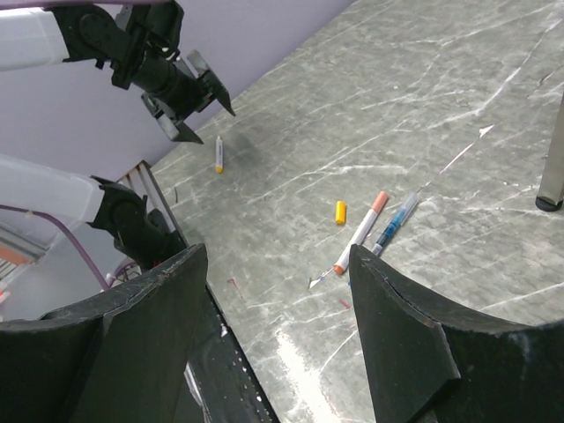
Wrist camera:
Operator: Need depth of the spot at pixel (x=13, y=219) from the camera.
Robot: 709 mm.
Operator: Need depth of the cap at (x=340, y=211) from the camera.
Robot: 464 mm.
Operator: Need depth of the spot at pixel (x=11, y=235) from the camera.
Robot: 710 mm.
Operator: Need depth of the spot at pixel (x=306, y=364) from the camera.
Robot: 376 mm.
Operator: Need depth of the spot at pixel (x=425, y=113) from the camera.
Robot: 511 mm.
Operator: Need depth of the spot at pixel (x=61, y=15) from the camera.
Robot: 380 mm.
